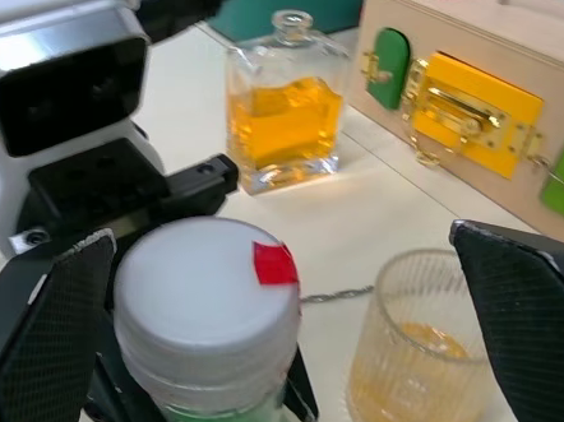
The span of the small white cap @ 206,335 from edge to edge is 4 cm.
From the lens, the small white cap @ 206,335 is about 9 cm away.
